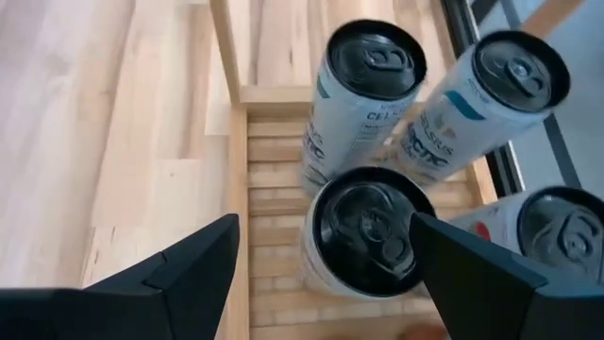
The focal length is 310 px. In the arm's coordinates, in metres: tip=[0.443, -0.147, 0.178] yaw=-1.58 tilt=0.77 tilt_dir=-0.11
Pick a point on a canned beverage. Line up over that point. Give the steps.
Canned beverage: pixel (372, 69)
Spot straight below the gripper: (319, 236)
Offset right in the picture ≈ 0.030 m
Offset up in the picture ≈ 0.087 m
Picture right, in the arm's axes = (cos(yaw), sin(yaw)) = (cos(-1.58), sin(-1.58)) = (-0.009, -1.000)
Picture up, in the arm's axes = (-sin(yaw), cos(yaw)) = (1.000, -0.009)
Move = offset right × picture right + offset up × picture up = 0.030 × (-0.009, -1.000) + 0.087 × (1.000, -0.009) = (0.087, -0.031) m
Target = tip + move = (0.443, -0.147) + (0.087, -0.031) = (0.530, -0.178) m
Distance to move = √(0.087² + (-0.031)²) = 0.092 m
Already lined up (within 0.02 m)? 0.092 ≥ 0.02, so no
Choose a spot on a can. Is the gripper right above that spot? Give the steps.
Can: pixel (504, 86)
Spot straight below the gripper: (319, 236)
Offset right in the picture ≈ 0.103 m
Offset up in the picture ≈ 0.082 m
Picture right, in the arm's axes = (cos(yaw), sin(yaw)) = (cos(-1.58), sin(-1.58)) = (-0.009, -1.000)
Picture up, in the arm's axes = (-sin(yaw), cos(yaw)) = (1.000, -0.009)
Move = offset right × picture right + offset up × picture up = 0.103 × (-0.009, -1.000) + 0.082 × (1.000, -0.009) = (0.081, -0.104) m
Target = tip + move = (0.443, -0.147) + (0.081, -0.104) = (0.524, -0.251) m
Distance to move = √(0.081² + (-0.104)²) = 0.132 m
Lined up (within 0.02 m)? 0.132 ≥ 0.02, so no
